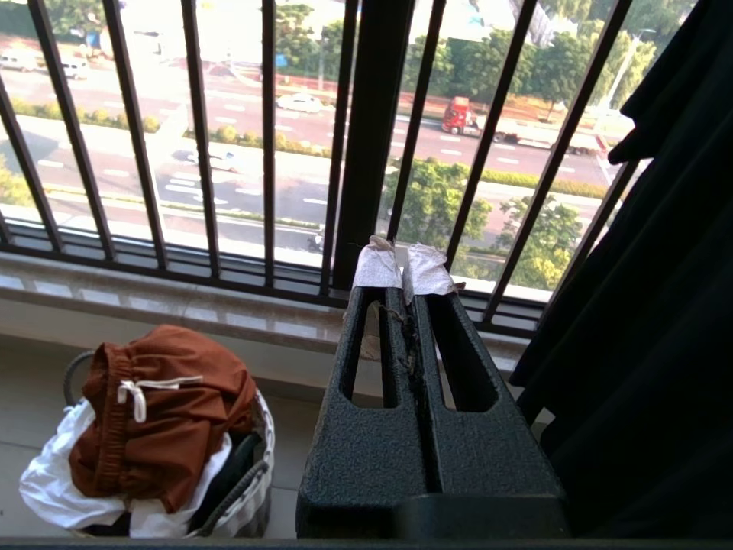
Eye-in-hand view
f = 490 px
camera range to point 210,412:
81.3 centimeters
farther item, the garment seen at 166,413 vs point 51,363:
Point 51,363
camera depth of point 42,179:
110.8 centimeters
